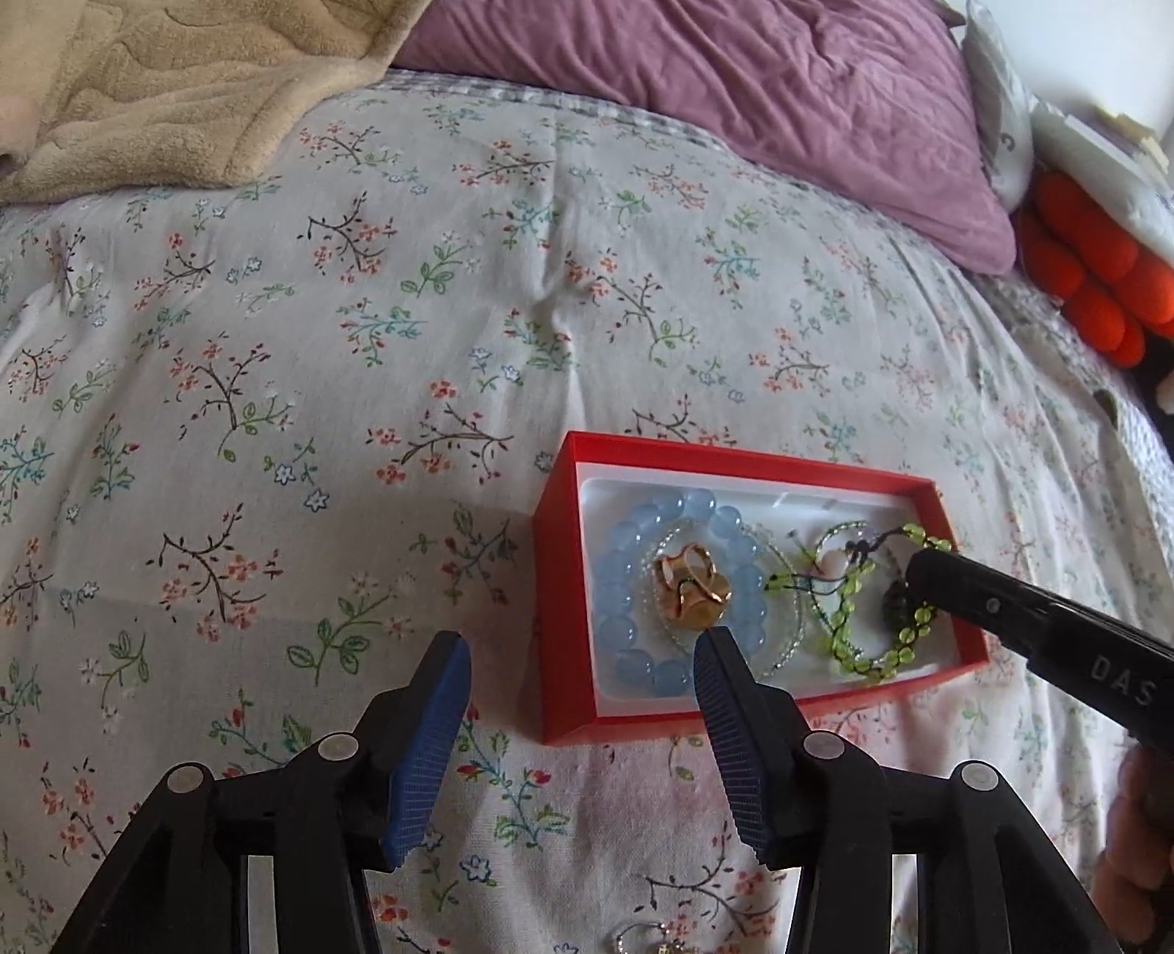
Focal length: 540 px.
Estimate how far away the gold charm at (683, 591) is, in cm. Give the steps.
Real size ≈ 2.3 cm
Opposite edges: (657, 603), (722, 575)
Size in pixels = √((722 - 657)² + (603 - 575)²) = 71 px
Distance from the camera = focal length × real size / size in pixels = 540 × 2.3 / 71 = 17.5 cm
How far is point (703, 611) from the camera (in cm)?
16.9
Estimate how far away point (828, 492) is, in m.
0.216
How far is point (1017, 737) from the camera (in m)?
0.215
